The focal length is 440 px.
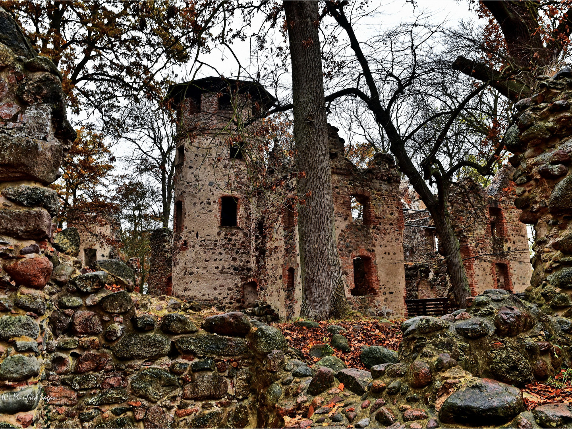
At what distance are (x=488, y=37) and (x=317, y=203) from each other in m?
6.38

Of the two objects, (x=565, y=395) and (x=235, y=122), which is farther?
(x=235, y=122)

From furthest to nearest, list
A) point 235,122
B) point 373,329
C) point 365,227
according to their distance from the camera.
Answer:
point 365,227 → point 235,122 → point 373,329

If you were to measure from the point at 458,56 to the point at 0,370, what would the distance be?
36.1 ft

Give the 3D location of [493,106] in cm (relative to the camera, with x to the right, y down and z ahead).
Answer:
(571, -297, 1183)

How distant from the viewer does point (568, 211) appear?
4696 millimetres

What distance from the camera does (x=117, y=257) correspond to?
2007 cm

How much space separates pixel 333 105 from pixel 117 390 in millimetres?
10021

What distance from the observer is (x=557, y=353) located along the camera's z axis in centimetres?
357

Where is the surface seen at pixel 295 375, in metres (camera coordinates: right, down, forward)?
(0.09, 1.60, 4.35)

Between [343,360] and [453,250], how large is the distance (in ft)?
25.3

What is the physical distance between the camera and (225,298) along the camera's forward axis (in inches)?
707

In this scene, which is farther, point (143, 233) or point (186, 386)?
point (143, 233)

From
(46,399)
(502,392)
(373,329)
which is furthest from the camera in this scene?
(373,329)

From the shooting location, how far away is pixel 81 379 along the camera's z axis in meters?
4.26

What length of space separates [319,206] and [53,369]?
18.6 feet

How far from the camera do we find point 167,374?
176 inches

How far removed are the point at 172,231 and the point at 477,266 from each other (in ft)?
46.2

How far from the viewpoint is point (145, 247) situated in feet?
80.4

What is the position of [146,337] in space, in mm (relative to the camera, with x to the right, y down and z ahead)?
(-1441, 1267, 4560)

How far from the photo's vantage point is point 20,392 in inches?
142

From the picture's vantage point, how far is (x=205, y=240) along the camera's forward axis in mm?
18384

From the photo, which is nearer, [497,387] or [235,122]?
[497,387]
